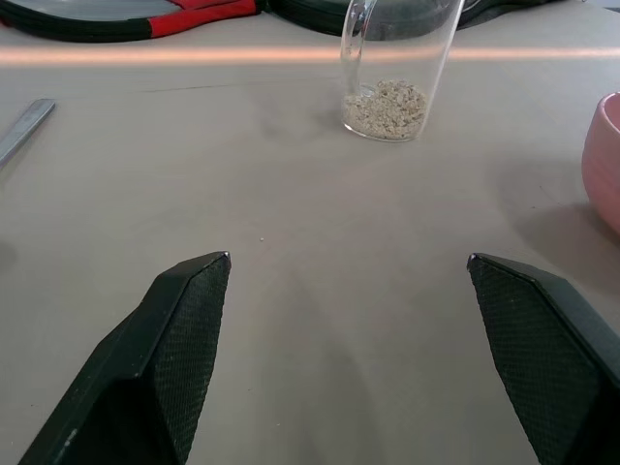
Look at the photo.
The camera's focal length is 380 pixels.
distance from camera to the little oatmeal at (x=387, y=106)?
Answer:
25 centimeters
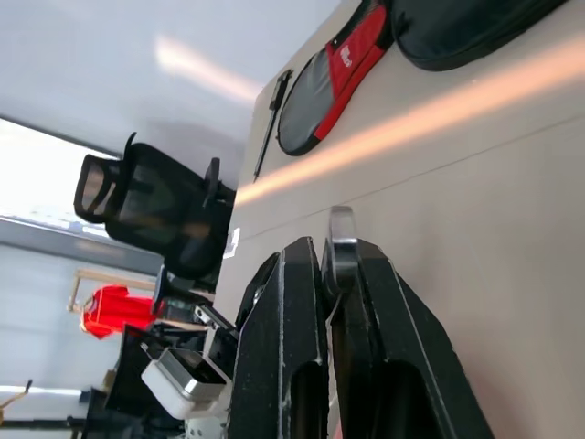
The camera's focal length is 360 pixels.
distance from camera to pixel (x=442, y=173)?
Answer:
32 centimeters
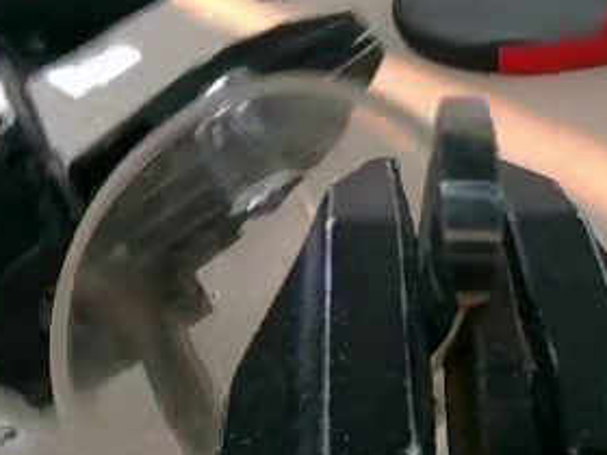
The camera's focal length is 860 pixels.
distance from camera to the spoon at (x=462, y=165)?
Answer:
7 centimeters
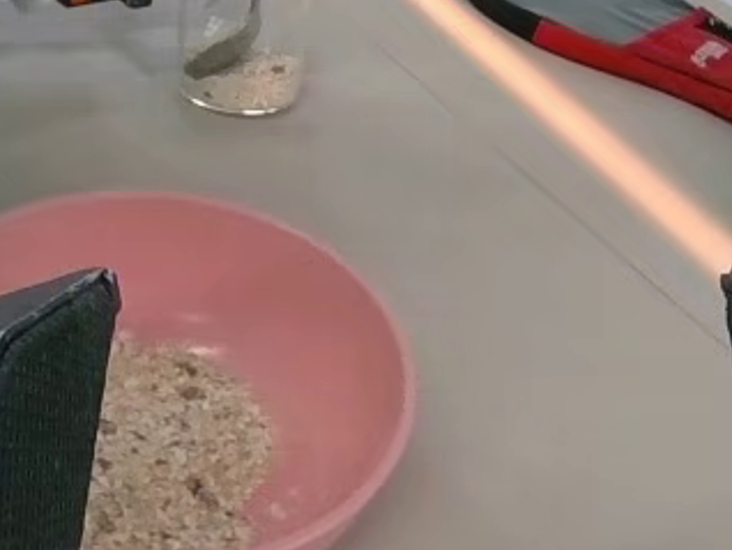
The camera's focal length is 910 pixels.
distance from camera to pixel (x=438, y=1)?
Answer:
64 centimeters
